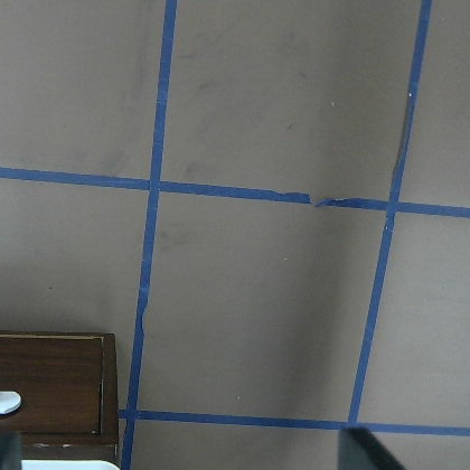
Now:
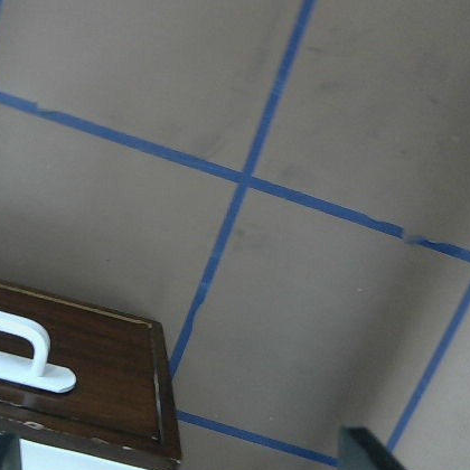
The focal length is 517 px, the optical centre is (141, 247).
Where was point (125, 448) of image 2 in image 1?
[65, 445]
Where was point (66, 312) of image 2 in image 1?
[21, 344]
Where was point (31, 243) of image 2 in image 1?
out of view
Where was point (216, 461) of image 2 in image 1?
[200, 450]
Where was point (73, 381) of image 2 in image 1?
[18, 401]
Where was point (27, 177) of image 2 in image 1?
out of view
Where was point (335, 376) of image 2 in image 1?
[287, 344]
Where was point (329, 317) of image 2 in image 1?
[266, 291]
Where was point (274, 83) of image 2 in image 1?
[156, 94]
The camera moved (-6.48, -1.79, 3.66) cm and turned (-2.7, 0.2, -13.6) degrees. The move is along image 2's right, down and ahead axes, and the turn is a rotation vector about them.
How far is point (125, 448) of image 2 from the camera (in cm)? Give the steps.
In image 1: (65, 445)
Lens distortion: small
Corrected for the turn = (65, 445) rotated by (2.7, -0.2, 13.6) degrees = (23, 395)
Shift in x = 23 - 125 = -102 px
Pixels from centre = 23 - 141 = -118 px
Depth = (focal length * move right - pixels from centre * move ahead) / shift = (517 * (-6.48) - (-118) * 3.66) / (-102) = (-3350.16 - (-431.88)) / (-102) = -2918.28 / (-102) = 28.6 cm
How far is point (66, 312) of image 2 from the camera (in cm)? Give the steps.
In image 1: (21, 344)
Lens distortion: small
Corrected for the turn = (21, 344) rotated by (2.7, -0.2, 13.6) degrees = (3, 288)
Shift in x = 3 - 66 = -63 px
Pixels from centre = 3 - 141 = -138 px
Depth = (focal length * move right - pixels from centre * move ahead) / shift = (517 * (-6.48) - (-138) * 3.66) / (-63) = (-3350.16 - (-505.08)) / (-63) = -2845.08 / (-63) = 45.2 cm
